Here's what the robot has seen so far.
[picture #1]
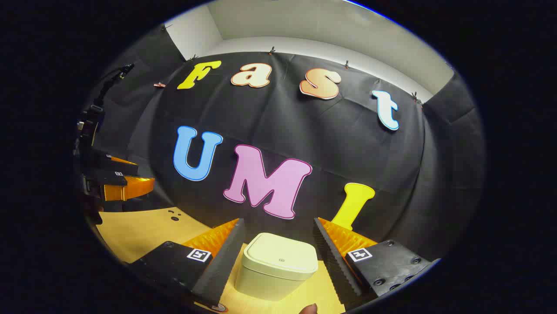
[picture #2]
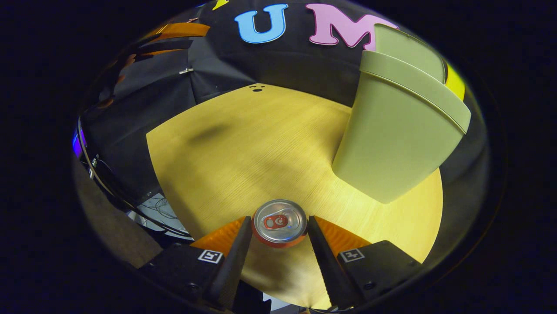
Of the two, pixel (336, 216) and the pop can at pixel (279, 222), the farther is pixel (336, 216).
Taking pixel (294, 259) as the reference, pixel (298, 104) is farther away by 386 mm.
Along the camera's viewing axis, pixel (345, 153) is 247 mm out.
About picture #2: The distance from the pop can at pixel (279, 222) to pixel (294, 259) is 122 mm.
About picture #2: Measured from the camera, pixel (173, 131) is 440 mm away.
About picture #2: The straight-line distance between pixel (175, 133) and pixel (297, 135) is 465 mm.
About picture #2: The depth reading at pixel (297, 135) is 404 mm.
